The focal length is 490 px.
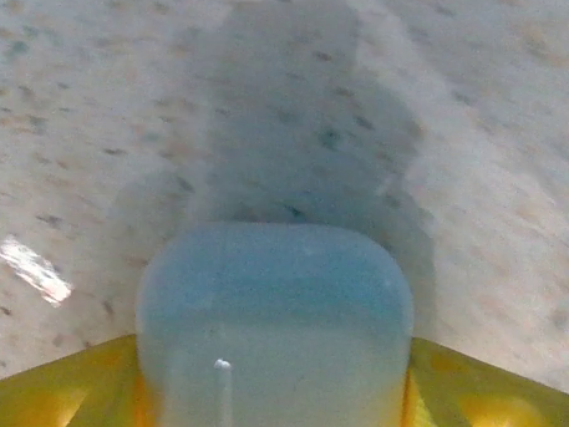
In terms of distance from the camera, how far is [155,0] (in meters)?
0.080

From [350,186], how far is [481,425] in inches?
1.69

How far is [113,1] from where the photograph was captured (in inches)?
3.13

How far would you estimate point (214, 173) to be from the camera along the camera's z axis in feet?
0.291

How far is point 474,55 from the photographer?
8.5 centimetres

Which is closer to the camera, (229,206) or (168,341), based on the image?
(168,341)

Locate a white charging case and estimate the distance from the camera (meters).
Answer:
[274, 314], 0.068 meters

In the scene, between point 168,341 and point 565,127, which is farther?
point 565,127

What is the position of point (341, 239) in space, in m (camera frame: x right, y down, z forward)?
(0.009, 0.004, 0.075)

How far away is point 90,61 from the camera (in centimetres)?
8.2

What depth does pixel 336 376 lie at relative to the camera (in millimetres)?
70

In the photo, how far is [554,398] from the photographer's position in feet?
0.220

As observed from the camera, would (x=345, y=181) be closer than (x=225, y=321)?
No

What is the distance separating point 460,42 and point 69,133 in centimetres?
7.1

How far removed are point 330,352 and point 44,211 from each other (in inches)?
2.33

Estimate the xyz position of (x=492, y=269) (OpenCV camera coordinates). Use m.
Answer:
(0.040, 0.011, 0.096)

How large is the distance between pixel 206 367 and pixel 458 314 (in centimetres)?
5.5

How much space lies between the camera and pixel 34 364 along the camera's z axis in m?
0.099
